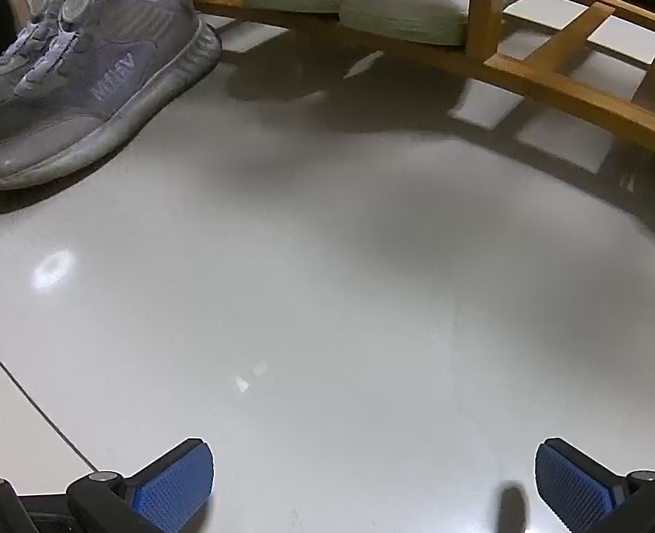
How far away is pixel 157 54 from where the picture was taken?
1.025 feet

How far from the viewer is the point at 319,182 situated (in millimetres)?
267

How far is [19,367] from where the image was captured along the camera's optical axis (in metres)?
0.200

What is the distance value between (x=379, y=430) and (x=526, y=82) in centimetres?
18.9

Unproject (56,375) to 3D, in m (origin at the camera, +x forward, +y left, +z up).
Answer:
(0.196, 0.114, -0.042)

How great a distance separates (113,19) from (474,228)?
0.246 meters

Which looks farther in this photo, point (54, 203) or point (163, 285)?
point (54, 203)

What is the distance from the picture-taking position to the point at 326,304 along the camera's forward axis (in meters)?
0.212

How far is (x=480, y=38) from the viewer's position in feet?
0.821

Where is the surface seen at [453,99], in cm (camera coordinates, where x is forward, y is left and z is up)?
(32.3, -8.0, 11.0)

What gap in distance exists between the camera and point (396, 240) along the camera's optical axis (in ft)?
0.771

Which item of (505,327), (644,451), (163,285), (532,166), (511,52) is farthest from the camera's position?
(511,52)

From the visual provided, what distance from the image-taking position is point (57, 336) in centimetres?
21.0

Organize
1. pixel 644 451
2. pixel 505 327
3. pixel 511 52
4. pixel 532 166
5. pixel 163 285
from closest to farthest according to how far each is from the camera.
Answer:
pixel 644 451 < pixel 505 327 < pixel 163 285 < pixel 532 166 < pixel 511 52

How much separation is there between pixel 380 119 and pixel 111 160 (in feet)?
0.539

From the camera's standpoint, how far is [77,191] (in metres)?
0.280

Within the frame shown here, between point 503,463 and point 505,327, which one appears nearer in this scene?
point 503,463

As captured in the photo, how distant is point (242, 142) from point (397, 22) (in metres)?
0.110

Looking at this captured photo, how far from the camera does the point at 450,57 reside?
0.268m

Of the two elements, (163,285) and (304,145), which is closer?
(163,285)

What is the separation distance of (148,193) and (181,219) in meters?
0.034

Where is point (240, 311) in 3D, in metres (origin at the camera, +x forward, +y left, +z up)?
(0.212, 0.036, -0.018)

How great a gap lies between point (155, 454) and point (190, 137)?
20.0 cm
